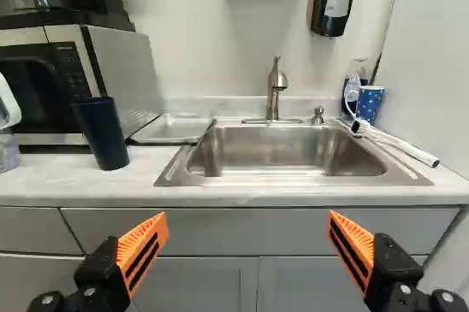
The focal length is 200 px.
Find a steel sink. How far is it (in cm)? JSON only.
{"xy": [276, 150], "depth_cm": 80.7}
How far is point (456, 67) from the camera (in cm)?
45.6
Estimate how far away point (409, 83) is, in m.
0.604
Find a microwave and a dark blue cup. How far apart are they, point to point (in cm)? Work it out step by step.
Microwave: at (104, 66), depth ≈ 48.7 cm
Dark blue cup: at (101, 134), depth ≈ 44.5 cm
Offset in the image plane ≈ 17.8 cm
Depth offset = 48.7 - 44.5 = 4.2 cm
Distance = √(offset in the image plane² + depth offset²) = √(17.8² + 4.2²) = 18.3 cm
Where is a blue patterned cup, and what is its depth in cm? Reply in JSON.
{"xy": [369, 103], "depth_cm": 71.1}
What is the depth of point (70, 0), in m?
0.504
